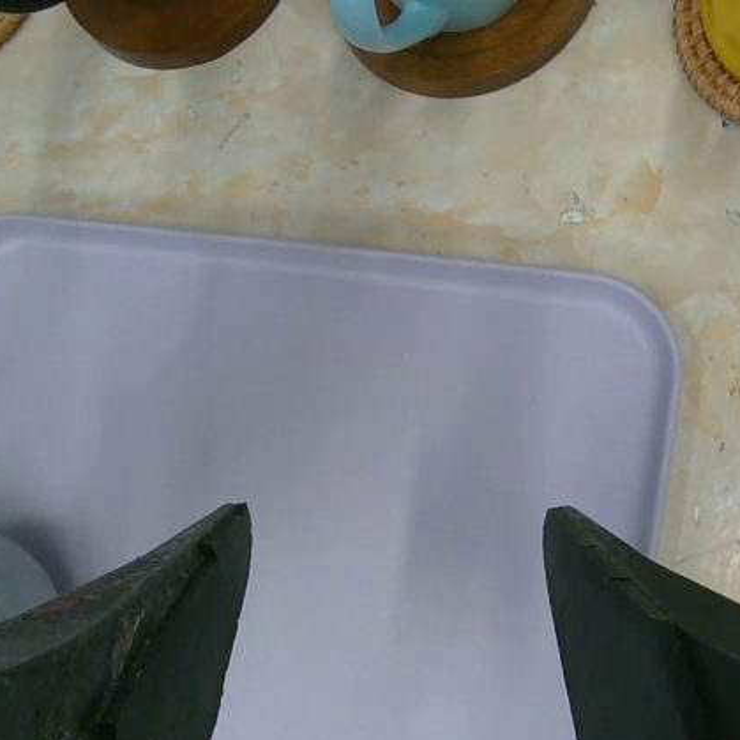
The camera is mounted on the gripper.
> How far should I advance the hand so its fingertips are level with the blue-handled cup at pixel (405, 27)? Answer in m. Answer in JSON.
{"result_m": 0.168}
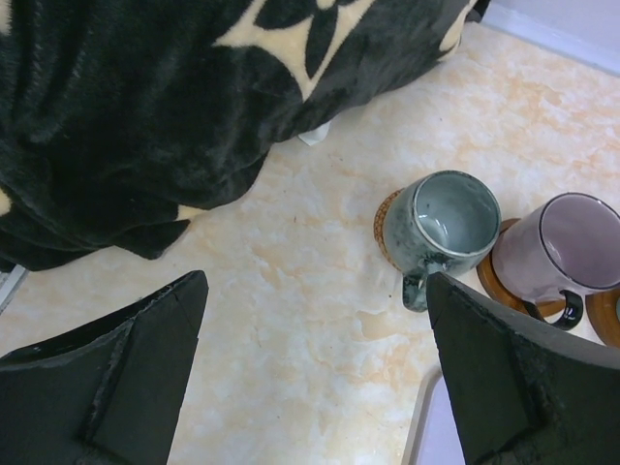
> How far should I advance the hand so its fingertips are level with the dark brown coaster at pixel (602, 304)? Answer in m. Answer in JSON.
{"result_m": 0.119}
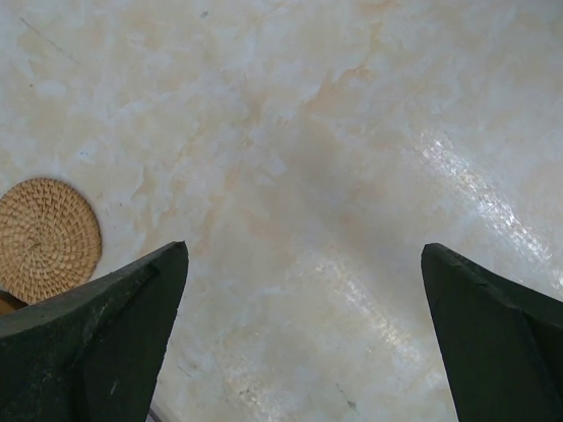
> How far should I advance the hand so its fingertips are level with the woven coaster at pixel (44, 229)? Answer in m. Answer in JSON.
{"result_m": 0.095}
